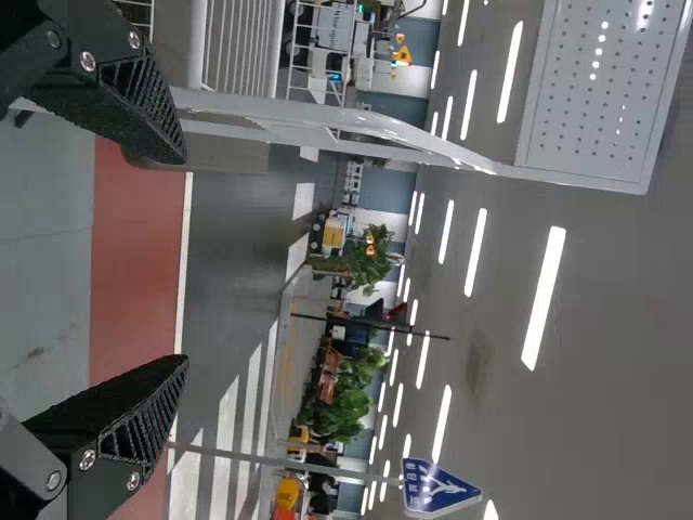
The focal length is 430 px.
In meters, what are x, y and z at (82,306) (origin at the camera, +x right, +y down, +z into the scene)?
(-1.104, 0.200, 1.740)

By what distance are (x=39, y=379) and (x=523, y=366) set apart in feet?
12.079

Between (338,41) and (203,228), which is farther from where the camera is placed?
(338,41)

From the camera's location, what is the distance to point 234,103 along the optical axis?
0.333 m

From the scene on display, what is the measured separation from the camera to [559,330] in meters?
3.357

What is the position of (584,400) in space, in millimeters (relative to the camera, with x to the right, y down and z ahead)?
(1593, 981, 2898)

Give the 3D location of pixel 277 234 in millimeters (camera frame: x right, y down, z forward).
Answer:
(-922, -287, 5358)

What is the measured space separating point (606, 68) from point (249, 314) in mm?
4298

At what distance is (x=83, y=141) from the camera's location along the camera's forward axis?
159.8cm

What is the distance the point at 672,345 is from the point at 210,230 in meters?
2.893

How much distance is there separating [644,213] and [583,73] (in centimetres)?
239.6

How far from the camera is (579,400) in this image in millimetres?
2943

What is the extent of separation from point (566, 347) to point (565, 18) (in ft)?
10.323

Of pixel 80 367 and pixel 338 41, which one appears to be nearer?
pixel 80 367

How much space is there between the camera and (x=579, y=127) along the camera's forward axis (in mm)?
574

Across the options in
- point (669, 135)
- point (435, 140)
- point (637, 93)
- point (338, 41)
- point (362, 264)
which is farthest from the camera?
point (362, 264)

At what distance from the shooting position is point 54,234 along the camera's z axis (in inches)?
60.03

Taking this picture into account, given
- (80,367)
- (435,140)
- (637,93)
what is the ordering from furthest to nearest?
(80,367) → (637,93) → (435,140)

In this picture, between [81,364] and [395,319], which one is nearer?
[81,364]

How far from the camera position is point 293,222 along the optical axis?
6363mm

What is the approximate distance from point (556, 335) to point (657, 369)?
1157mm

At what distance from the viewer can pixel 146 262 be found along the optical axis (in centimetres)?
221.5

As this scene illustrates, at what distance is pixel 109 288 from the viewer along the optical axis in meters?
1.913
